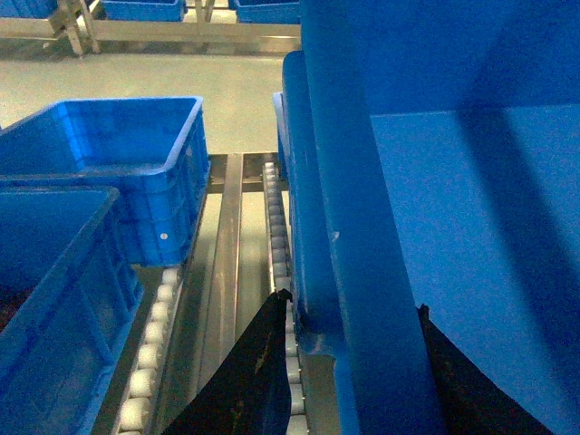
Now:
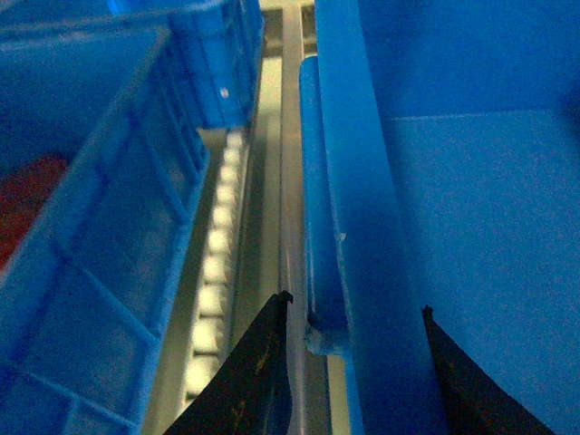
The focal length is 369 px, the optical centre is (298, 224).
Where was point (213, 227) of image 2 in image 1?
[137, 366]
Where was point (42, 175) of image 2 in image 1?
out of view
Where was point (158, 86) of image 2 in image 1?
[101, 239]
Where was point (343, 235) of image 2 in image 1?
moved
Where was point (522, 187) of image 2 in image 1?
hidden
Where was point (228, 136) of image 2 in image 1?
[164, 273]
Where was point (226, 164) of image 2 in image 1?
[158, 301]
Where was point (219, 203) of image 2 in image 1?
[146, 342]
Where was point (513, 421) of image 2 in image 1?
on the gripper
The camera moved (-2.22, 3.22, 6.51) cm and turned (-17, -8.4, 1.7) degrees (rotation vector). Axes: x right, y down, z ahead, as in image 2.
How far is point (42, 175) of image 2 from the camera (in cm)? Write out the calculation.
In image 1: out of view, so can't triangulate
Estimated depth: about 45.7 cm
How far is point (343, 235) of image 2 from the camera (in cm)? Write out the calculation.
In image 1: it moved, so can't triangulate
Estimated depth: about 7.9 cm
